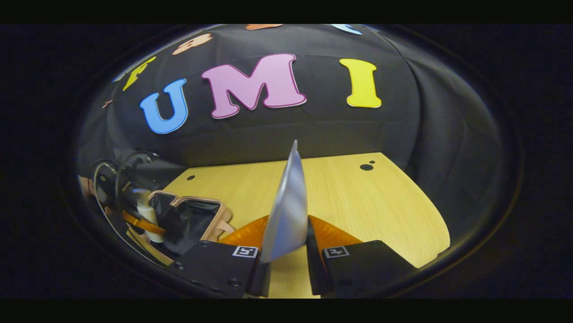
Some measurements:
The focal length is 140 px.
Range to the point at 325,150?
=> 60.0 cm.
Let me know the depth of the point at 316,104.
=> 45.7 cm.
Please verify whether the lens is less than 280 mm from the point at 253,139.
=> No.
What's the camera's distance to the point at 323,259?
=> 6.4 cm.
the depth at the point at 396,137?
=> 50.4 cm.
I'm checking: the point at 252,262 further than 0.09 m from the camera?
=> No.
